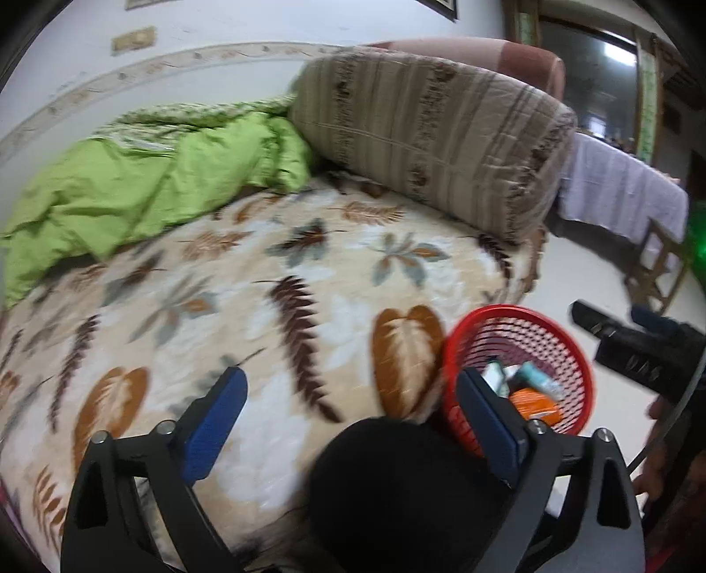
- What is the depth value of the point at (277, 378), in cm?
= 26.2
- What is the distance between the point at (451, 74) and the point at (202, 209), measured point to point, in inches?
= 26.5
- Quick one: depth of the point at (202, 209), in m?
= 0.616
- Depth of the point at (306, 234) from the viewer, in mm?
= 505
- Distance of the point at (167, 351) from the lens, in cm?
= 28.4
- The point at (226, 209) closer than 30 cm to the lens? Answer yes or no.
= No.
